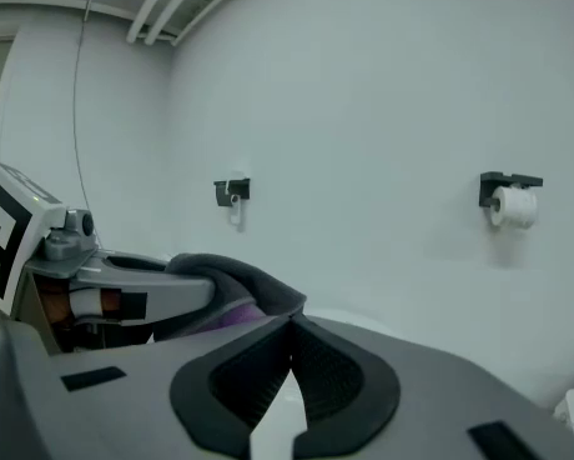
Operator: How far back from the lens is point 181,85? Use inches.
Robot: 48.1
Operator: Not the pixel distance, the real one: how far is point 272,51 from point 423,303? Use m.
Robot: 1.250
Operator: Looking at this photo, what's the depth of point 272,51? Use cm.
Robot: 70.2
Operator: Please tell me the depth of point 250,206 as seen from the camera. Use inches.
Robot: 37.2
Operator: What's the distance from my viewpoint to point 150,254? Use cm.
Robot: 150.0
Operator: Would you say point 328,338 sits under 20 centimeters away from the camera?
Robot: yep
